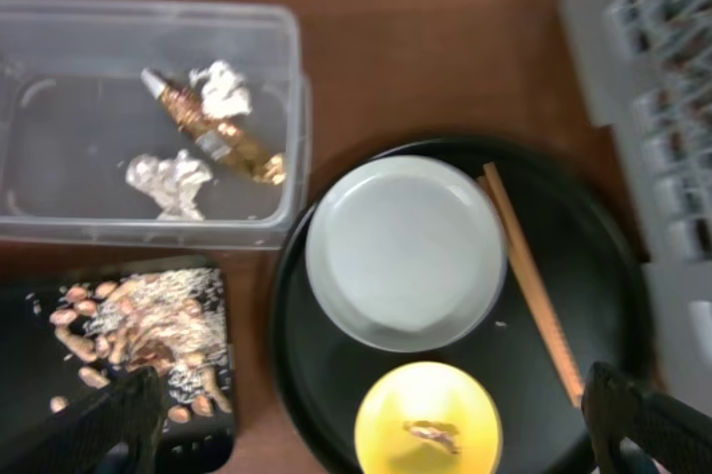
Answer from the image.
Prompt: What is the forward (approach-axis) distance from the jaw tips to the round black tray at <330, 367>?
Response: Approx. 24.3 cm.

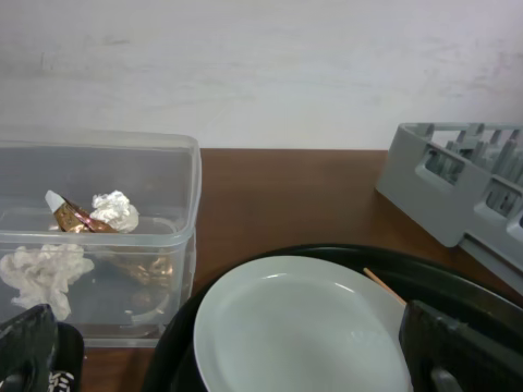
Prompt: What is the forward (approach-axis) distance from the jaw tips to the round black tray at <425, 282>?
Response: Approx. 21.5 cm.

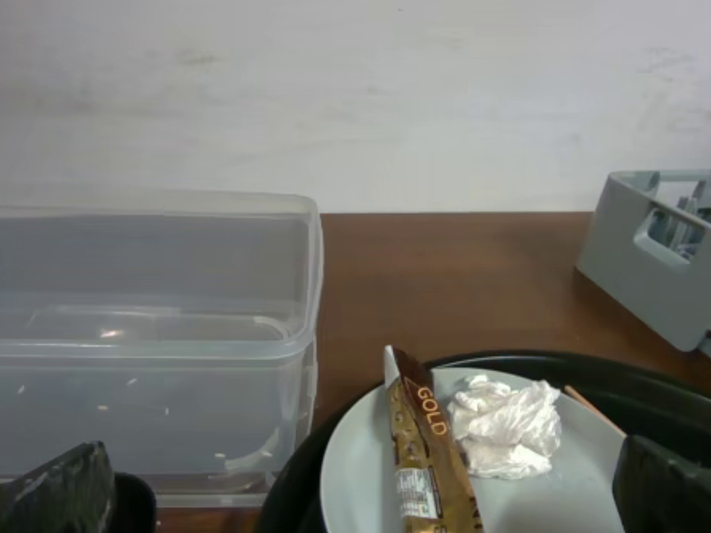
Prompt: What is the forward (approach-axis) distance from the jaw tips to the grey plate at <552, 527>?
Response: Approx. 11.8 cm.

